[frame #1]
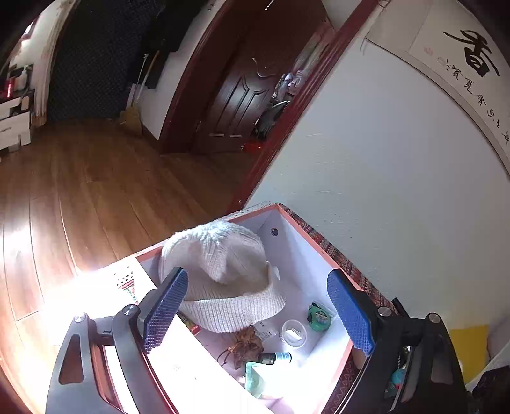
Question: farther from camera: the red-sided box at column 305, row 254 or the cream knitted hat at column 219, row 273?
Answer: red-sided box

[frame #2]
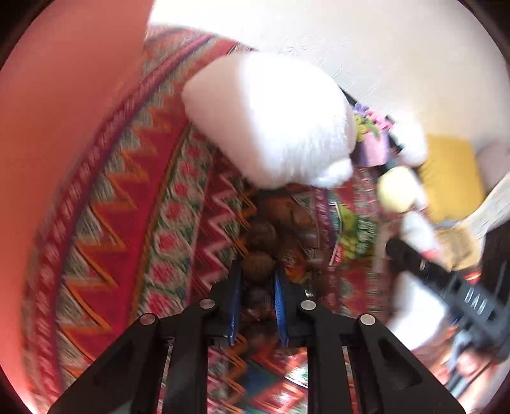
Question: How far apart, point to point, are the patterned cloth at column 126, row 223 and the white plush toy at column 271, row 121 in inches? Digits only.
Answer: 4.8

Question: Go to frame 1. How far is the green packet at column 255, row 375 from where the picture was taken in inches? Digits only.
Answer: 10.4

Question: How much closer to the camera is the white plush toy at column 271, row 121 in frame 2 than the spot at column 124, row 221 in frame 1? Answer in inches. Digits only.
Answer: 29.8

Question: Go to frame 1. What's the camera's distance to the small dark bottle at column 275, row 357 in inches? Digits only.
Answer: 11.7

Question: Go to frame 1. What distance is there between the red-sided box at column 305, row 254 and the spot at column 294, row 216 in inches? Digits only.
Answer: 13.8

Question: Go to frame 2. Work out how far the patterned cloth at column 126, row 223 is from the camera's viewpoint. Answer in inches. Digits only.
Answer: 4.5

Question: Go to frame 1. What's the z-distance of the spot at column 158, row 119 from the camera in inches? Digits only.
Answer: 54.0

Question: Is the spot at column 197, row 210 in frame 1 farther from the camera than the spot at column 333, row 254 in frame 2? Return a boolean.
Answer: true

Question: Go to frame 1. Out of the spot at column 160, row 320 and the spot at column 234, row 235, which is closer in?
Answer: spot at column 160, row 320

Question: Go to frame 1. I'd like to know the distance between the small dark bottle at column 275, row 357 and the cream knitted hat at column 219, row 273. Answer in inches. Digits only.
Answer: 8.0

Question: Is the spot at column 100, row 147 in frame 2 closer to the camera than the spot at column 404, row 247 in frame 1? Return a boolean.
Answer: true

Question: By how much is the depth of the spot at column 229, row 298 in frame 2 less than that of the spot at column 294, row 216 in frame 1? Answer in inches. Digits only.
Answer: 28.3

